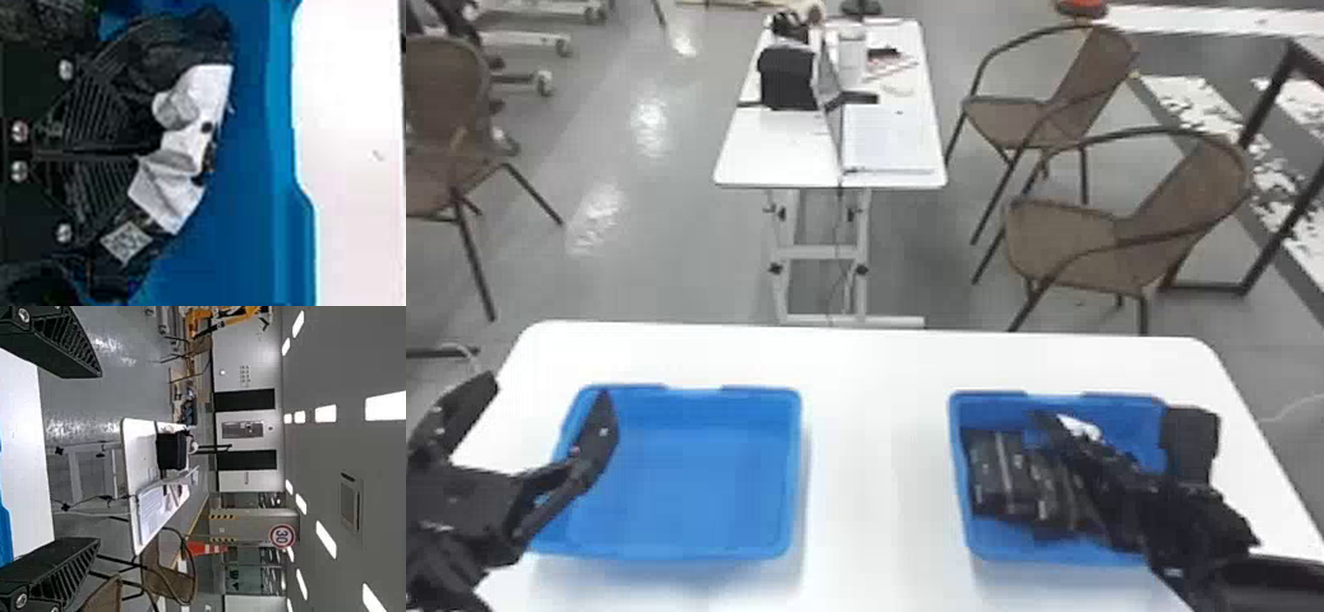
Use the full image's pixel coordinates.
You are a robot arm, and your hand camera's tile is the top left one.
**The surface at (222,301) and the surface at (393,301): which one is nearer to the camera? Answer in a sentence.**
In the depth comparison of the surface at (222,301) and the surface at (393,301), the closer one is the surface at (222,301).

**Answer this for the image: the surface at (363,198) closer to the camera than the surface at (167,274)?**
no

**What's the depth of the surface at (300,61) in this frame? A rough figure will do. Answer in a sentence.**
The surface at (300,61) lies at roughly 35 cm from the camera.

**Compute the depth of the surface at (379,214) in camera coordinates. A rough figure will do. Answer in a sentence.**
The depth of the surface at (379,214) is 39 cm.

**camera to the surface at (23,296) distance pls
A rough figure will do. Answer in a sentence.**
The surface at (23,296) appears at a camera distance of 23 cm.

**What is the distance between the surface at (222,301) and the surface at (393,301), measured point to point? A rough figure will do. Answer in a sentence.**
distance from the surface at (222,301) to the surface at (393,301) is roughly 19 cm

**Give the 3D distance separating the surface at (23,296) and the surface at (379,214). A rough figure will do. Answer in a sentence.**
The straight-line distance between the surface at (23,296) and the surface at (379,214) is 24 cm.

